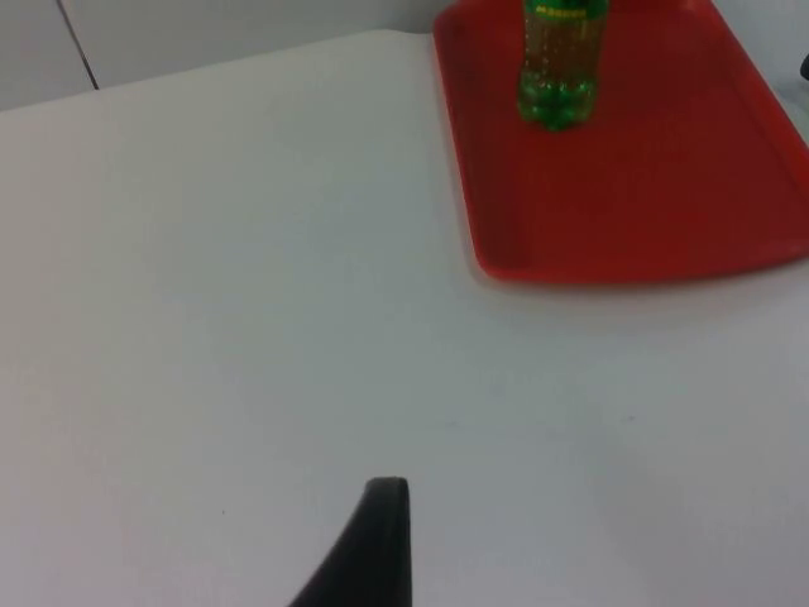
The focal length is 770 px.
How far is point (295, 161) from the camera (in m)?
0.624
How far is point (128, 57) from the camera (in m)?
0.693
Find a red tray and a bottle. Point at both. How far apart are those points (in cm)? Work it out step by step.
Red tray: pixel (680, 182), depth ≈ 57.6 cm
Bottle: pixel (558, 91), depth ≈ 60.2 cm
Offset in the image plane ≈ 11.4 cm
Depth offset = 60.2 - 57.6 = 2.6 cm
Straight-line distance = sqrt(offset in the image plane^2 + depth offset^2) = sqrt(11.4^2 + 2.6^2) = 11.7 cm
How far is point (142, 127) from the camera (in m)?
0.666
